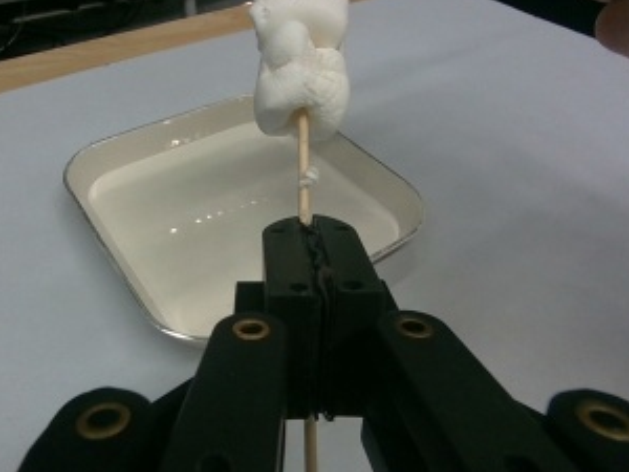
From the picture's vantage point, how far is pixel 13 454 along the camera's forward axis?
0.493 ft

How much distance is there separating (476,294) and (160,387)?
0.15 m

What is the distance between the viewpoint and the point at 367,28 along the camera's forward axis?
43.2 cm

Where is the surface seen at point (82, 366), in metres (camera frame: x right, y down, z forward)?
(-0.095, 0.053, 0.176)

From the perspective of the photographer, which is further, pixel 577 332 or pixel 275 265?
pixel 577 332

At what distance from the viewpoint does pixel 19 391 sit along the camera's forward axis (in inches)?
6.52

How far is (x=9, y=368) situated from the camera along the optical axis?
171 millimetres

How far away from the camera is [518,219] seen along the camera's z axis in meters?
0.27

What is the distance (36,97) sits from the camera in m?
0.31

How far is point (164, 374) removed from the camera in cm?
17.9

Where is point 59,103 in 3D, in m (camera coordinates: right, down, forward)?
(-0.179, -0.093, 0.303)

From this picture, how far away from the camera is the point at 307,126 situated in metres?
0.16

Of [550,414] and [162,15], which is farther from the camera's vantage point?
[162,15]

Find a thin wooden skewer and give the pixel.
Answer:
[302, 168]

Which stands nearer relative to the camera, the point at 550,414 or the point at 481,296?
the point at 550,414

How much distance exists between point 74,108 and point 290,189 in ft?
0.56

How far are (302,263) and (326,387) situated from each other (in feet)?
0.08

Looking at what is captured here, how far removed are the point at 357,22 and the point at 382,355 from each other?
431 mm
